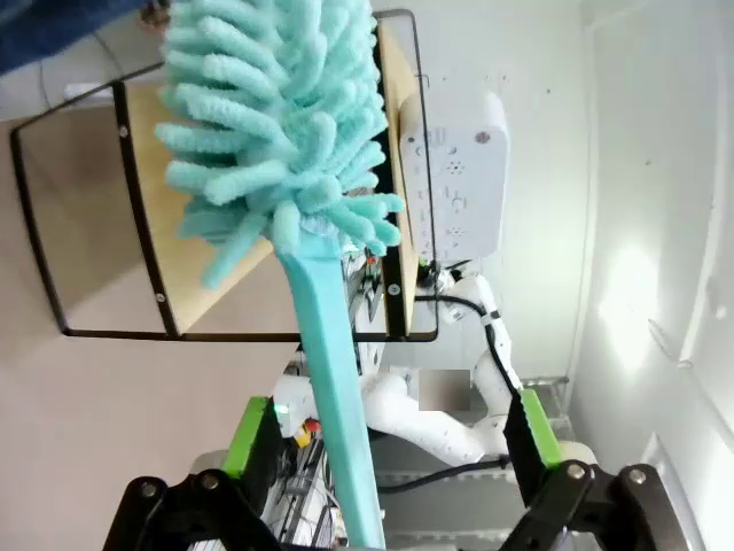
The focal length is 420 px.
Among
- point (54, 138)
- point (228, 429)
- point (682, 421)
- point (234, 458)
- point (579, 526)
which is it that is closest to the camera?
point (579, 526)

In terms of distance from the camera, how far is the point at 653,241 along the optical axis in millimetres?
2497

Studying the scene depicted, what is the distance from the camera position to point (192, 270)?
12.85 inches

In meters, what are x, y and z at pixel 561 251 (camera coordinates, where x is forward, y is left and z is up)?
(3.742, -1.882, 0.289)

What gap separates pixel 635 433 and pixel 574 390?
1.615 meters

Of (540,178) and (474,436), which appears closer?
(474,436)

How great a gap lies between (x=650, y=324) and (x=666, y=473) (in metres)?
1.097

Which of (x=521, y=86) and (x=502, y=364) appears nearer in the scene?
(x=502, y=364)

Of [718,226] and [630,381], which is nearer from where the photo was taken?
[718,226]

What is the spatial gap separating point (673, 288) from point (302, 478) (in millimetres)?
2528

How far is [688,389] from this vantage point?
200.2cm

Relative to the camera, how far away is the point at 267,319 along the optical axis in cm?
85.4

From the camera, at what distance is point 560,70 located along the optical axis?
10.207ft

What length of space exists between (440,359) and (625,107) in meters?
3.172

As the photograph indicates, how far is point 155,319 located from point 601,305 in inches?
152.88

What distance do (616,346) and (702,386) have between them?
129.3 cm

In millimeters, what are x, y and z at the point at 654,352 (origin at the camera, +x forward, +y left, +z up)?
(2481, -2071, -514)

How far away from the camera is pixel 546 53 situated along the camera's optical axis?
3.083 meters

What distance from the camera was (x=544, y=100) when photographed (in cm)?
326.4

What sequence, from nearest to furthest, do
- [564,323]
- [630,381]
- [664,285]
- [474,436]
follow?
1. [474,436]
2. [664,285]
3. [630,381]
4. [564,323]

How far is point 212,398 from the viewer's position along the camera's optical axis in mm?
621

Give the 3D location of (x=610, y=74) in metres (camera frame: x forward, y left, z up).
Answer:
(2.691, -1.983, 1.693)

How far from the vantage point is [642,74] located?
2217 mm
